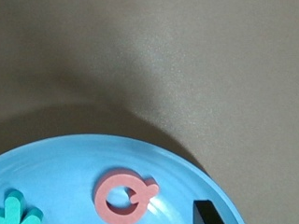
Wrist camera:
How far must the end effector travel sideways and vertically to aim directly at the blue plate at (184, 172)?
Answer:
Lining up the fingers on the blue plate at (184, 172) means moving them 5.1 cm to the right and 0.3 cm up.
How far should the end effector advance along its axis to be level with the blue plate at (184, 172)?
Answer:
The approach-axis offset between the TCP and the blue plate at (184, 172) is 3.4 cm.
